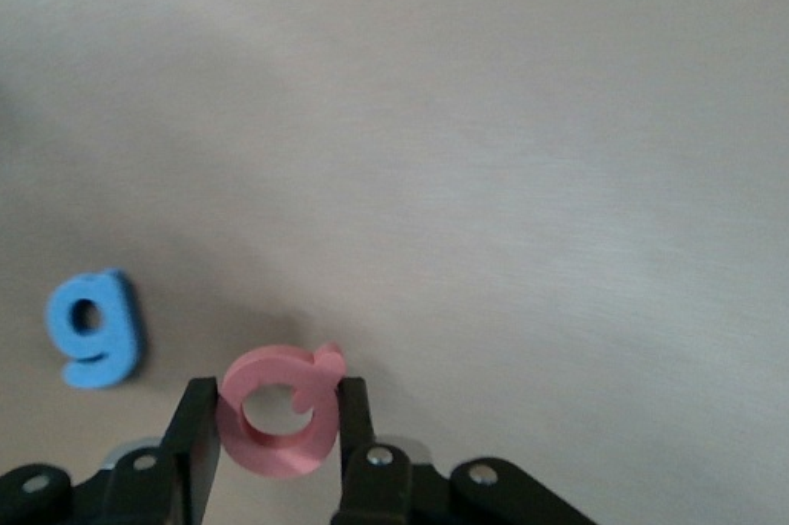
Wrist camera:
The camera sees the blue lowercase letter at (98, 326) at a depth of 18 centimeters.
